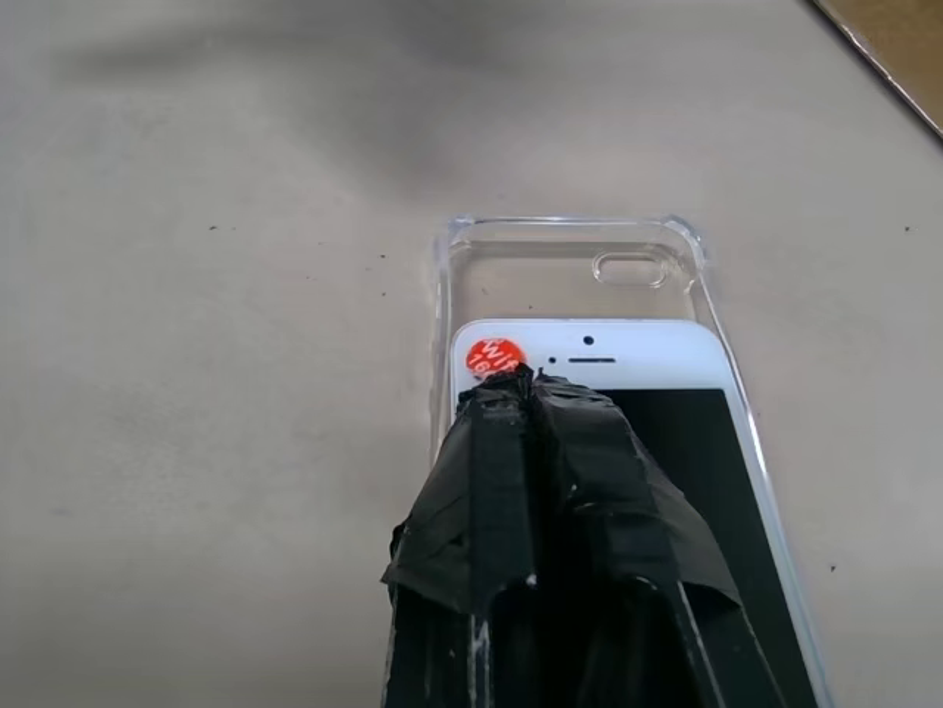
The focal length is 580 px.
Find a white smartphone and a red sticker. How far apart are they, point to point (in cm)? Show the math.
White smartphone: pixel (649, 363), depth ≈ 11.7 cm
Red sticker: pixel (489, 357), depth ≈ 11.4 cm
Offset across the image ≈ 3.2 cm
Depth offset = 11.7 - 11.4 = 0.3 cm
Total distance = √(offset across the image² + depth offset²) = √(3.2² + 0.3²) = 3.2 cm
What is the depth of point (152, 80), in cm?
14.4
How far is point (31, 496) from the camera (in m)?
0.10
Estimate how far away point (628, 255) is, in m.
0.14
